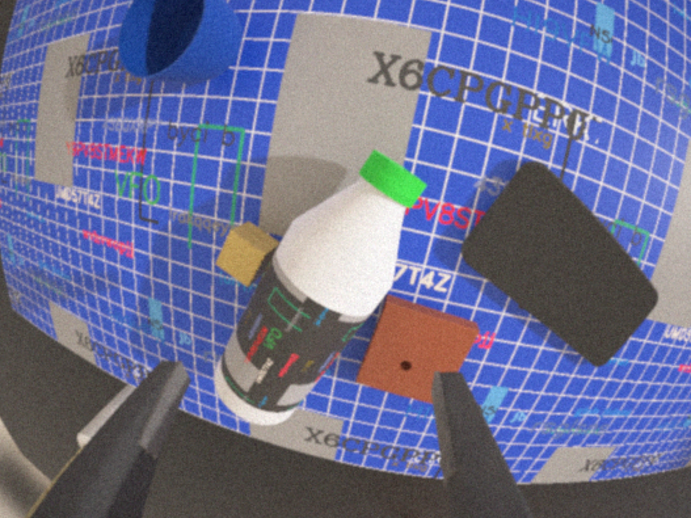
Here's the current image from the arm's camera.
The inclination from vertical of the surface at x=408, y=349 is 90 deg.
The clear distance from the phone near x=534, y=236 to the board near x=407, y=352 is 2.7 centimetres.
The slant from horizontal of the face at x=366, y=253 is 34 deg.
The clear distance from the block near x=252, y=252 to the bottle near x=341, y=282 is 0.6 centimetres.
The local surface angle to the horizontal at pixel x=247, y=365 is 21 deg.
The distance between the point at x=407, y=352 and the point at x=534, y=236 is 10.3 centimetres.
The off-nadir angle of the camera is 21 deg.
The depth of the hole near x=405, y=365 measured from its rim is 0.9 centimetres.
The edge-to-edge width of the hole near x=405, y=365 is 0.8 centimetres.
